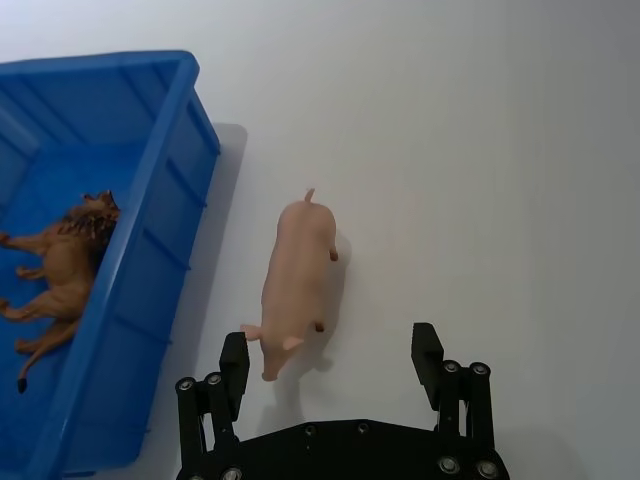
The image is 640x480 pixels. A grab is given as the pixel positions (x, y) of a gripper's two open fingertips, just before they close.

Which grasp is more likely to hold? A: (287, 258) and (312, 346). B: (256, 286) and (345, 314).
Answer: B

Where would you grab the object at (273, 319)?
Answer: [[256, 287], [347, 309]]

